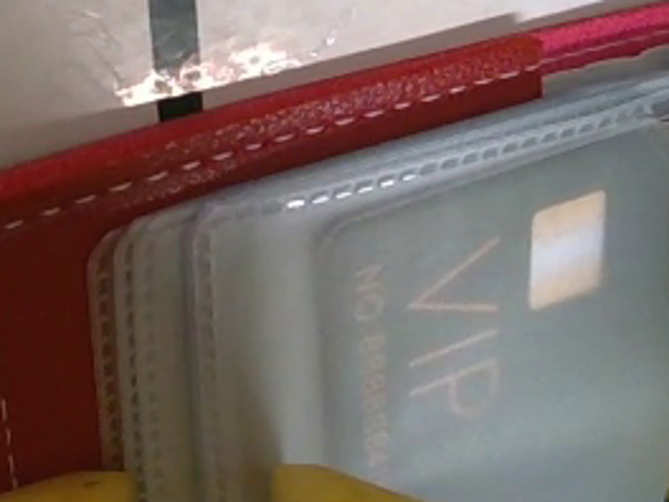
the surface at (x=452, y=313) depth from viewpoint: 9.8 cm.
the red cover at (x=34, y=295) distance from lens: 7.6 cm.
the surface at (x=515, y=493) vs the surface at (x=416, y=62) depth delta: 2.4 cm.
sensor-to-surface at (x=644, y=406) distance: 11.7 cm.
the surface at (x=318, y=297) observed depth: 8.8 cm.
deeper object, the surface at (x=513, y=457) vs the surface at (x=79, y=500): The surface at (x=513, y=457).
